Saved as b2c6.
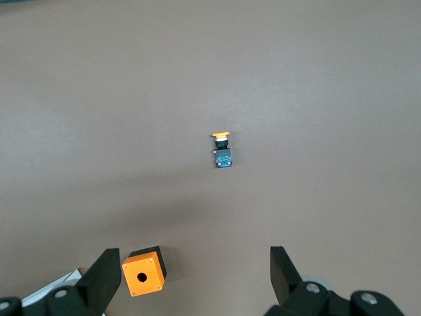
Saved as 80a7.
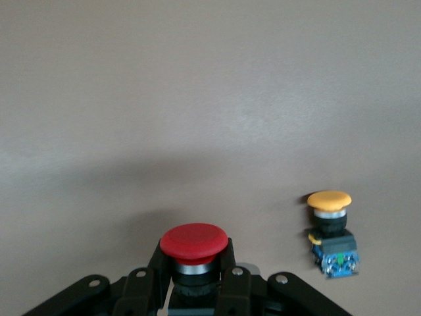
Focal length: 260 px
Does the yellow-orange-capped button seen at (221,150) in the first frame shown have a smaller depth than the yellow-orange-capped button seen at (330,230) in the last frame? No.
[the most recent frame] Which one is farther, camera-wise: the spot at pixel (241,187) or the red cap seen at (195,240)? The spot at pixel (241,187).
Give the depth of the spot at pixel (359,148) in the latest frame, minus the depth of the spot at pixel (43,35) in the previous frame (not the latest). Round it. -31 centimeters.
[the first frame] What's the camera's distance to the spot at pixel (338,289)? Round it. 62 centimeters.
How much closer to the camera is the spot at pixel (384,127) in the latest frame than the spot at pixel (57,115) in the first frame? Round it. 33 centimeters.
